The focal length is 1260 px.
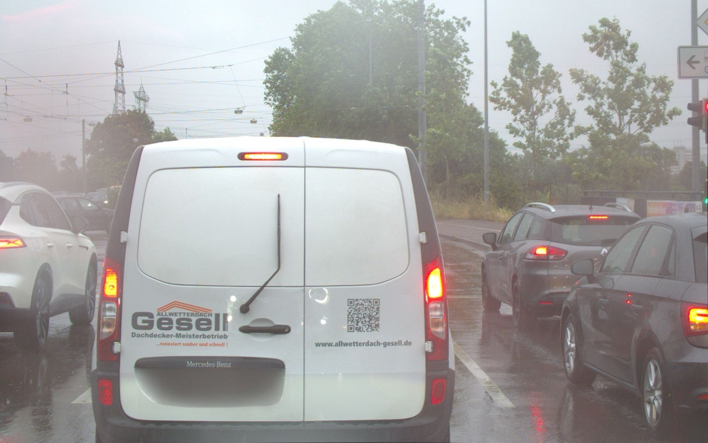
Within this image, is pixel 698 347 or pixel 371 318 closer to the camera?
pixel 371 318

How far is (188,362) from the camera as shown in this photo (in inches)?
227

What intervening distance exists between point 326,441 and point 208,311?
2.60 feet

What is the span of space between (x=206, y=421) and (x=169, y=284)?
0.64 meters

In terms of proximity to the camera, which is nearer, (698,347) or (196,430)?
(196,430)

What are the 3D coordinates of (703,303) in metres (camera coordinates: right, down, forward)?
(2.04, 0.50, 7.32)

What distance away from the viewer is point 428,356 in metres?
5.83

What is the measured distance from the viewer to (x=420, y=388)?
5800 mm

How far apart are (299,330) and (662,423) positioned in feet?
9.78

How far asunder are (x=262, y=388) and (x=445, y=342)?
87 cm

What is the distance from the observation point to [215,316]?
5772mm

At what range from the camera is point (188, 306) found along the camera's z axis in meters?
5.76

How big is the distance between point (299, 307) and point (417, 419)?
2.45 feet

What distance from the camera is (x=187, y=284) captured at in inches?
227

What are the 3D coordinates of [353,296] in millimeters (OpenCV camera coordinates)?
(8, 364, 5807)

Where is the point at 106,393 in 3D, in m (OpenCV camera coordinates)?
(-1.13, 0.81, 5.81)

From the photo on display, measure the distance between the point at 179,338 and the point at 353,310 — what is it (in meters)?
0.81

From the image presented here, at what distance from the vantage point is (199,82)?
5.78 metres

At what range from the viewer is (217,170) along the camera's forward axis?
230 inches

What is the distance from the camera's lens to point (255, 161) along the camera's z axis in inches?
230
